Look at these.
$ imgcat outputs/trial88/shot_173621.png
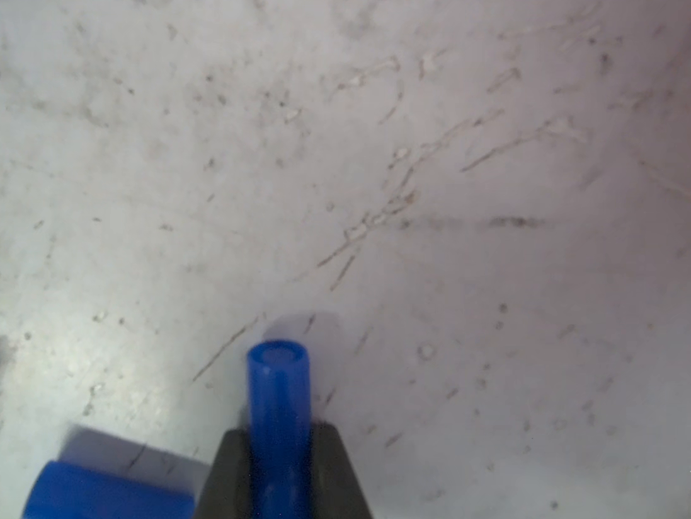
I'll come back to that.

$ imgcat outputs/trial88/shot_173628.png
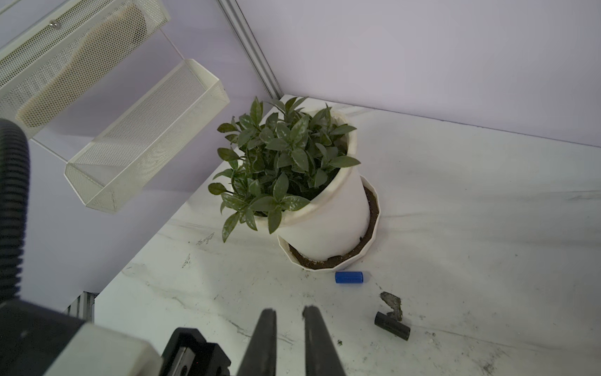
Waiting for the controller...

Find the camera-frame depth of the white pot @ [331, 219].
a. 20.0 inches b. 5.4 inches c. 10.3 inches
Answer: c.
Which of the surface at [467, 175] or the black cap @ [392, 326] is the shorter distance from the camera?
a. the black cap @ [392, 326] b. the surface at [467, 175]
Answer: a.
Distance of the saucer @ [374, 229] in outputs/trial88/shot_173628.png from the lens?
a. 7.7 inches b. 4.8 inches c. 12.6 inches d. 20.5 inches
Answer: c.
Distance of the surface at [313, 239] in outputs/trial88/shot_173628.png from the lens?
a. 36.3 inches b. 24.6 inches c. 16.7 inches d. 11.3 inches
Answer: d.
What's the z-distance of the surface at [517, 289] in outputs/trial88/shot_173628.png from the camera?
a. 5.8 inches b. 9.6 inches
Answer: b.
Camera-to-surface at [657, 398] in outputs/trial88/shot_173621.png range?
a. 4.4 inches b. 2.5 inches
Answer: a.
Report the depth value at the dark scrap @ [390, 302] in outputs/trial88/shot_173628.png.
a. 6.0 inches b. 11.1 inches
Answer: b.
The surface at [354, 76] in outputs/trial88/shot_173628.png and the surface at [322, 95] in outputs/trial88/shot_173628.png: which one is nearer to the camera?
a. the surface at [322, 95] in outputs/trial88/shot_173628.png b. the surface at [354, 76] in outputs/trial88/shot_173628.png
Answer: b.
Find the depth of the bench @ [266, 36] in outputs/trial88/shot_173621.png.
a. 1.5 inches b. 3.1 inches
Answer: b.
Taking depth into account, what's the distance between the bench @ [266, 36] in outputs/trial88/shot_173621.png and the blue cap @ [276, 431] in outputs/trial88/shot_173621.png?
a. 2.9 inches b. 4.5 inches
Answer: a.
